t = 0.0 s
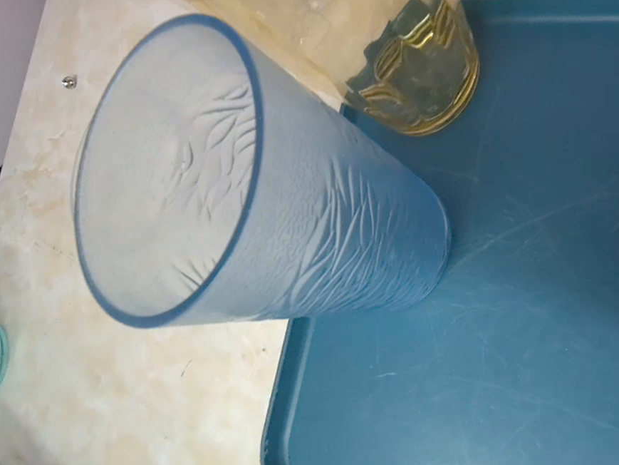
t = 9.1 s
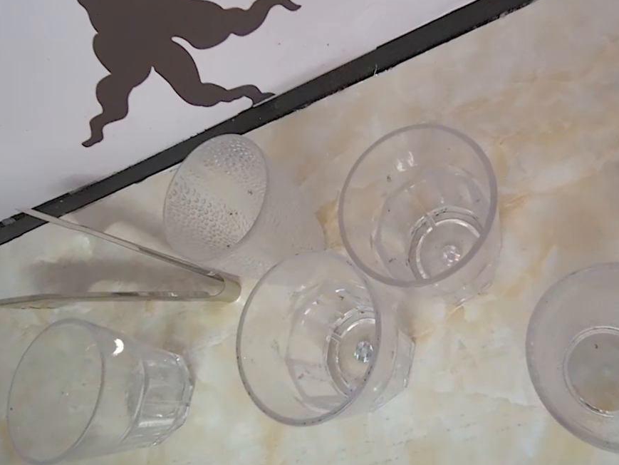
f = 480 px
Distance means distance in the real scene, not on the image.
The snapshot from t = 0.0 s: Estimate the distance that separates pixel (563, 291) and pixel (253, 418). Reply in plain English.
Pixel (253, 418) lies at a distance from pixel (563, 291) of about 7.6 inches.

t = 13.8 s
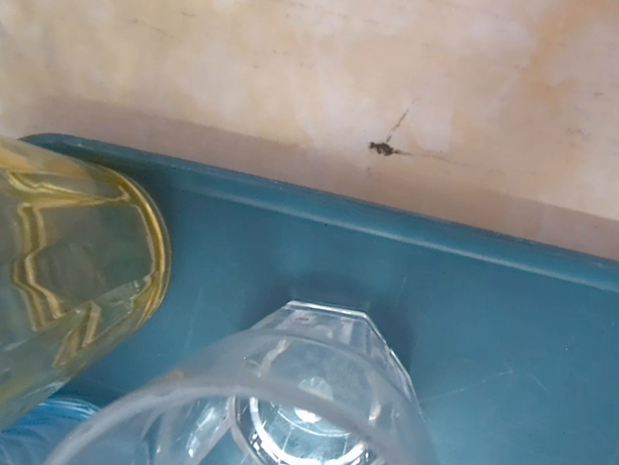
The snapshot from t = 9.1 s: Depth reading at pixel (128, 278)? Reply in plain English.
The distance between the lens and pixel (128, 278) is 18.1 inches.

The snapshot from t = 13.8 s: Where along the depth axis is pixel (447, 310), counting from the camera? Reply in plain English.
Pixel (447, 310) is at a depth of 6.3 inches.

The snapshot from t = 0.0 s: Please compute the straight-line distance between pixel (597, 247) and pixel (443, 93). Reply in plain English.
The Euclidean distance from pixel (597, 247) to pixel (443, 93) measures 3.7 inches.

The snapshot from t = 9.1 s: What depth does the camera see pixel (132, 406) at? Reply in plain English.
The camera's distance to pixel (132, 406) comes out to 13.1 inches.

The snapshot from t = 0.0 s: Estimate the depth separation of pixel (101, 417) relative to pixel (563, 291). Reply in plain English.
Along the optical axis, pixel (101, 417) lies beyond pixel (563, 291) by 7.2 inches.

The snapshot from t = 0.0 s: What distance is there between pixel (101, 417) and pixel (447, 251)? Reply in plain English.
From pixel (101, 417) to pixel (447, 251) it is 11.6 inches.

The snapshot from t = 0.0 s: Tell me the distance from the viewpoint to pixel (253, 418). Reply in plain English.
The depth of pixel (253, 418) is 11.6 inches.

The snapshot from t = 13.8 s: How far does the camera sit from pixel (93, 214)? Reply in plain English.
From the look of it, pixel (93, 214) is 5.6 inches from the camera.

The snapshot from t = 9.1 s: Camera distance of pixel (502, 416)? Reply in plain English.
Pixel (502, 416) lies at roughly 10.6 inches from the camera.

